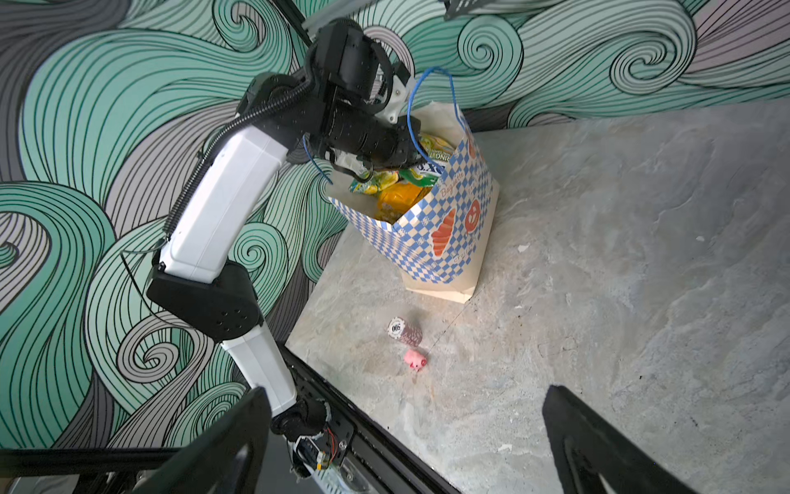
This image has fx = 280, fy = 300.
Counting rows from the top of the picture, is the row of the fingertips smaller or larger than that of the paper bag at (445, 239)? larger
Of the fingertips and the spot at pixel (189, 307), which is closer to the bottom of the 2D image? the fingertips
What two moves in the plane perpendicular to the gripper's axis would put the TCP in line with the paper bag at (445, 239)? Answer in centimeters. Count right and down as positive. [6.4, 9.9]
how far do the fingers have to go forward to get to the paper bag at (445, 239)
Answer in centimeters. 31.8
